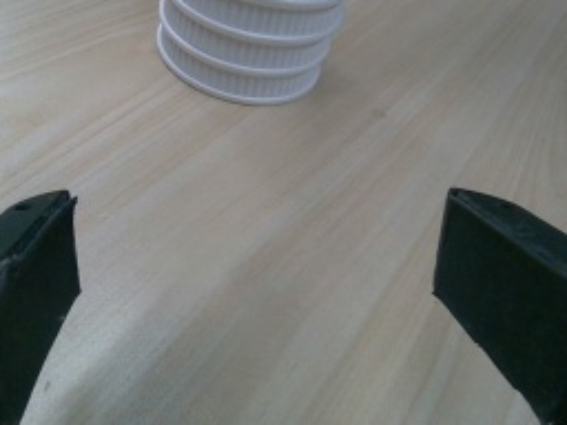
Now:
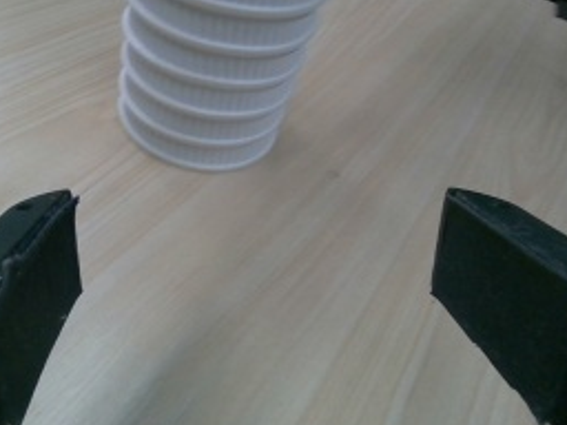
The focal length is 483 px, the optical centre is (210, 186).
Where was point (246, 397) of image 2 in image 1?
[294, 322]
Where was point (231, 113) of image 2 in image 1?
[279, 37]
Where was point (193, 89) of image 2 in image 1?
[241, 8]
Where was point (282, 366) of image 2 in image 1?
[330, 294]
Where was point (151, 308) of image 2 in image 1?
[193, 231]
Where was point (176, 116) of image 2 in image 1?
[220, 40]
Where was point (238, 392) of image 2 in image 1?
[285, 317]
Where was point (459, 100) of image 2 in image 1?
[510, 50]
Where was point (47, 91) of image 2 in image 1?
[83, 21]
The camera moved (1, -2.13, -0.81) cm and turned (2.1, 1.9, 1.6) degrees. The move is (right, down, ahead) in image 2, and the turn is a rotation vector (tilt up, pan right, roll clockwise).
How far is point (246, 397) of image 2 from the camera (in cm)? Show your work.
Match in image 1: (294, 322)
Lens distortion: small
Without the rotation = (294, 322) rotated by (-2.1, -1.9, -1.6) degrees = (282, 338)
Disparity in y = 338 − 397 = -59 px
Pixels from centre = 338 − 186 = 152 px
Depth = (focal length × move down − pixels from centre × move ahead) / disparity = (483 × (-2.13) − 152 × (-0.81)) / (-59) = (-1028.79 − (-123.12)) / (-59) = -905.67 / (-59) = 15.4 cm
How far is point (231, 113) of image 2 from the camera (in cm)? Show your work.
Match in image 1: (279, 37)
Lens distortion: small
Without the rotation = (279, 37) rotated by (-2.1, -1.9, -1.6) degrees = (258, 55)
Disparity in y = 55 − 113 = -58 px
Pixels from centre = 55 − 186 = -131 px
Depth = (focal length × move down − pixels from centre × move ahead) / disparity = (483 × (-2.13) − (-131) × (-0.81)) / (-58) = (-1028.79 − 106.11) / (-58) = -1134.9 / (-58) = 19.6 cm
